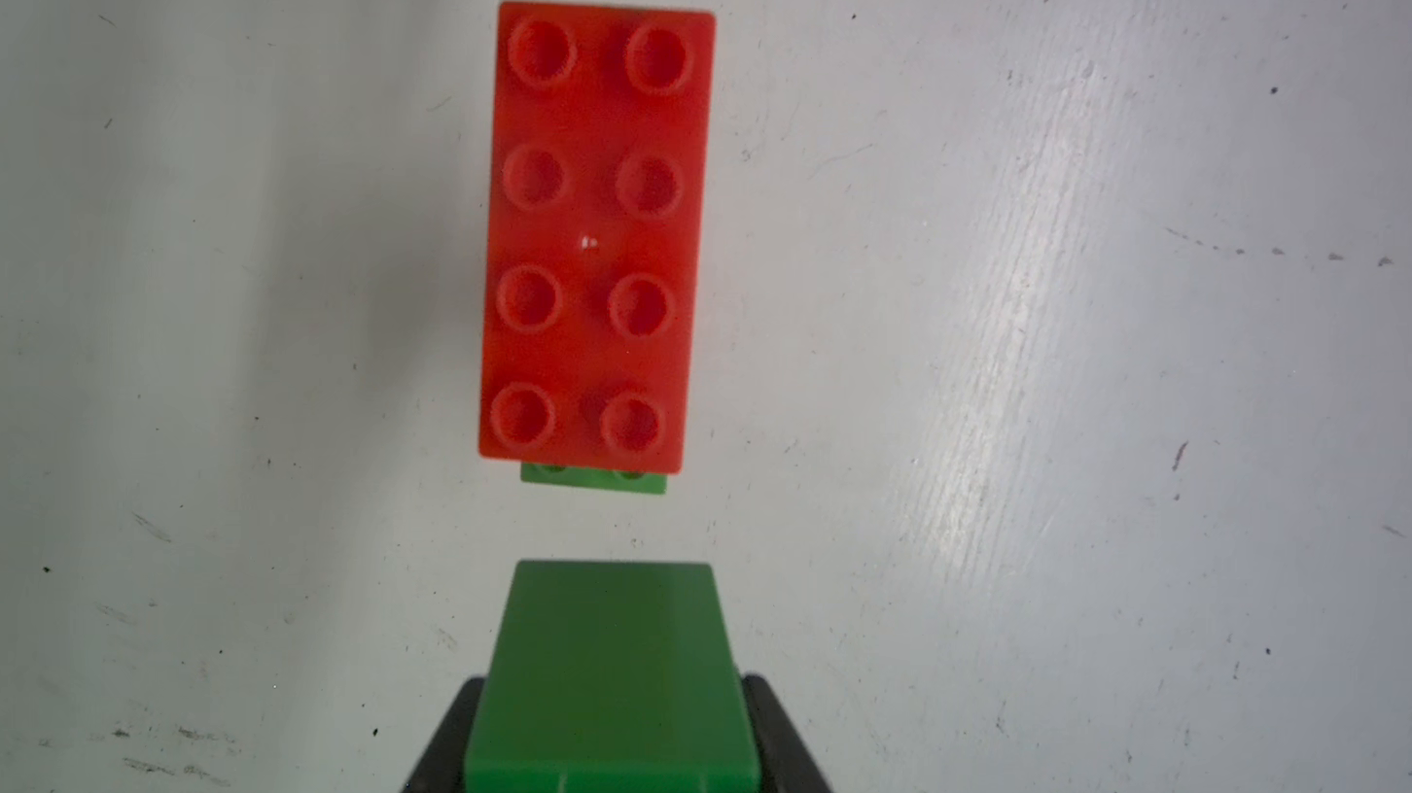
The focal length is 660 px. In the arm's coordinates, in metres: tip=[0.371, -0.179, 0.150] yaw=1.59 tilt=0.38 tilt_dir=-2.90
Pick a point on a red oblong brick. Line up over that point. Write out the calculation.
Red oblong brick: pixel (597, 233)
Spot straight below the gripper: (621, 708)
Error right in the picture ≈ -0.004 m
Error up in the picture ≈ 0.065 m
Picture right, in the arm's axes = (cos(yaw), sin(yaw)) = (cos(1.59), sin(1.59)) = (-0.019, 1.000)
Picture up, in the arm's axes = (-sin(yaw), cos(yaw)) = (-1.000, -0.019)
Move = error right * picture right + error up * picture up = -0.004 * (-0.019, 1.000) + 0.065 * (-1.000, -0.019) = (-0.065, -0.005) m
Goal = tip + move = (0.371, -0.179) + (-0.065, -0.005) = (0.306, -0.184) m
Length of the move = sqrt((-0.065)^2 + (-0.005)^2) = 0.065 m
Lined up already (within 0.02 m)? 0.065 >= 0.02, so no
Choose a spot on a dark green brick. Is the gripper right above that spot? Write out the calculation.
Dark green brick: pixel (612, 664)
Spot straight below the gripper: (621, 708)
Error right in the picture ≈ -0.001 m
Error up in the picture ≈ 0.011 m
Picture right, in the arm's axes = (cos(yaw), sin(yaw)) = (cos(1.59), sin(1.59)) = (-0.019, 1.000)
Picture up, in the arm's axes = (-sin(yaw), cos(yaw)) = (-1.000, -0.019)
Move = error right * picture right + error up * picture up = -0.001 * (-0.019, 1.000) + 0.011 * (-1.000, -0.019) = (-0.011, -0.001) m
Goal = tip + move = (0.371, -0.179) + (-0.011, -0.001) = (0.360, -0.180) m
Length of the move = sqrt((-0.011)^2 + (-0.001)^2) = 0.011 m
Lined up (within 0.02 m)? 0.011 < 0.02, so yes
